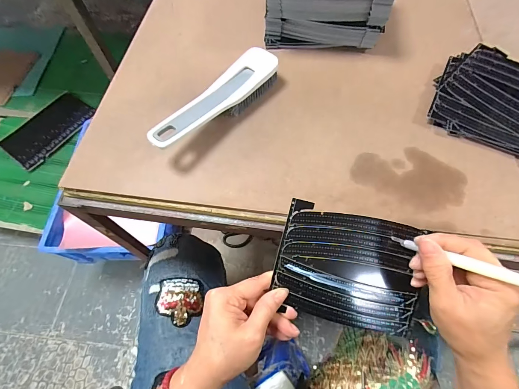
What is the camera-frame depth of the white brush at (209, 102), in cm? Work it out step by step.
Edges: (160, 147), (274, 55)
Physical span across the line of sight ≈ 18.1 cm
Apparent span = √((274 - 160)² + (147 - 55)²) = 146 px
Focal length ≈ 290 px
Depth = focal length × physical span / apparent span = 290 × 18.1 / 146 = 36.0 cm
